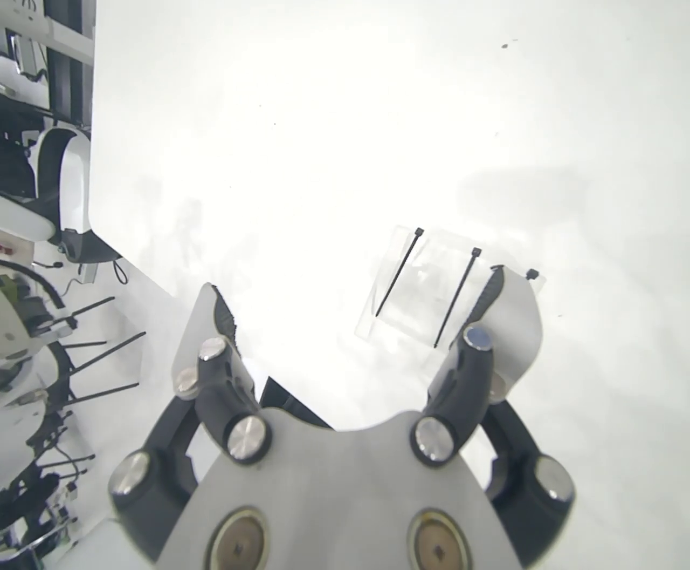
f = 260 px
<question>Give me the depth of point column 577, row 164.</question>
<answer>It's about 15.3 centimetres away.</answer>
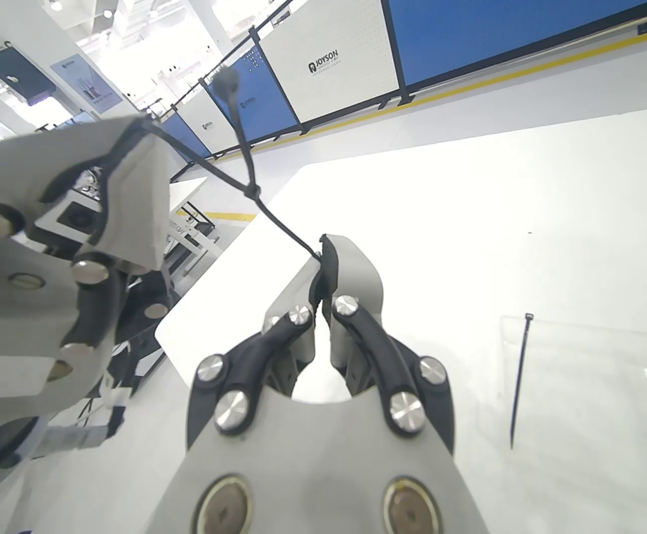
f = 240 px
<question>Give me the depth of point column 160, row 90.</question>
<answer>It's about 369.6 centimetres away.</answer>
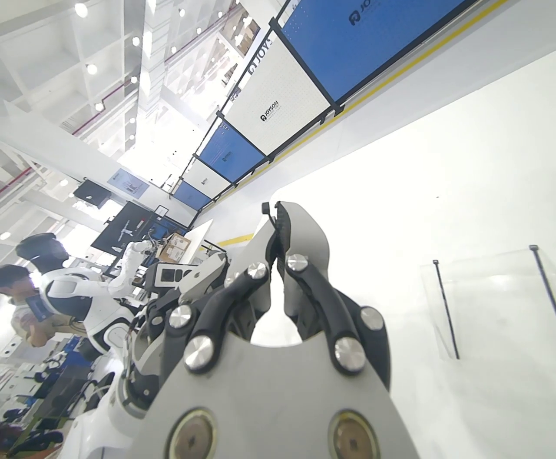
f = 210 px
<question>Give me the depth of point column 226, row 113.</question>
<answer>It's about 267.9 centimetres away.</answer>
